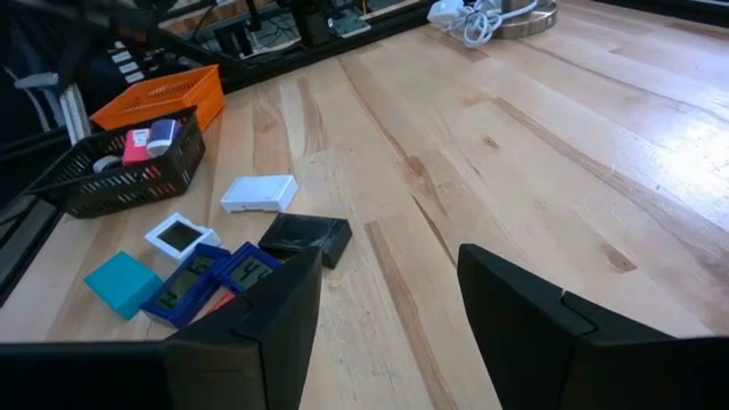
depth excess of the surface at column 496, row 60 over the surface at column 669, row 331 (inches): 10.4
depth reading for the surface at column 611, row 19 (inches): 17.4
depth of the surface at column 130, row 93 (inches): 21.5
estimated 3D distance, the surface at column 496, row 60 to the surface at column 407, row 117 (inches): 5.7
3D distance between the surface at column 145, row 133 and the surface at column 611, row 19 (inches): 21.7
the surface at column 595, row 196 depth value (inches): 9.7
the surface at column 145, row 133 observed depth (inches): 15.2
